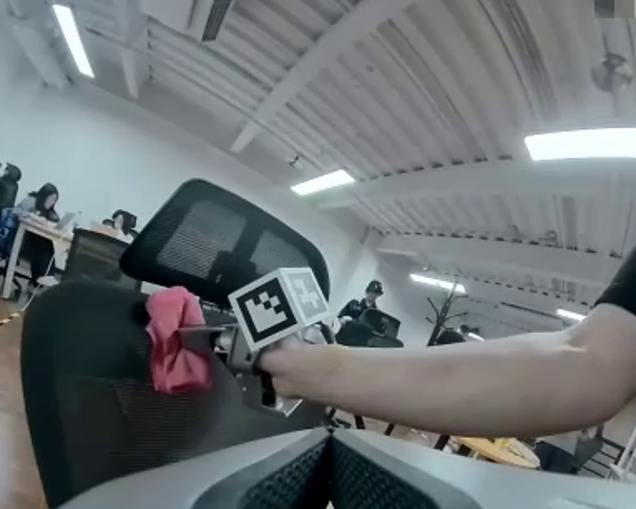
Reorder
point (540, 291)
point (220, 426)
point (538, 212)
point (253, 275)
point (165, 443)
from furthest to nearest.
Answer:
point (540, 291) → point (538, 212) → point (253, 275) → point (220, 426) → point (165, 443)

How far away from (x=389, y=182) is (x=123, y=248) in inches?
113.06

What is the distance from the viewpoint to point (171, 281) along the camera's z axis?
32.5 centimetres

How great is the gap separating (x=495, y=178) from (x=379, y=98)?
1.234 m

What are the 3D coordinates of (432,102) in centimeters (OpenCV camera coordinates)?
(89.0, -126.0, 184.7)

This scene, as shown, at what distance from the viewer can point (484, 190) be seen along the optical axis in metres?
2.134

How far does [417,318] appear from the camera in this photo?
182.02 inches

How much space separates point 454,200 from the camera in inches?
115.67

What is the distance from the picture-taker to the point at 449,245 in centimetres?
374.9

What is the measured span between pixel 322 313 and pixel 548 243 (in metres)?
3.683

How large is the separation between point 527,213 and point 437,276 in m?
2.350

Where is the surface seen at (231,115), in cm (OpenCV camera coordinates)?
(-115.1, -190.9, 325.4)

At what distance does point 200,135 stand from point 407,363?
404.9 centimetres

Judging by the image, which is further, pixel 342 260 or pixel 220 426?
pixel 342 260

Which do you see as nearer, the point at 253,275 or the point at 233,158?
the point at 253,275

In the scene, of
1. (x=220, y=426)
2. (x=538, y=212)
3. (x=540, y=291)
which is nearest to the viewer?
(x=220, y=426)

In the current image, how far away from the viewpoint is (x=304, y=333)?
253 millimetres

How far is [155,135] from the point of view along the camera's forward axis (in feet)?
10.076

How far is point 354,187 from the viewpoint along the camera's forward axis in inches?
146.43

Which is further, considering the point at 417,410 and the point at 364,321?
the point at 364,321

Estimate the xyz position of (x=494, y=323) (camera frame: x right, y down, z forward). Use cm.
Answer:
(357.5, 125.7, 429.8)

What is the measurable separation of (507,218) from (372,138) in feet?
6.065

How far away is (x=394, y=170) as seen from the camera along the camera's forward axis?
3.046m
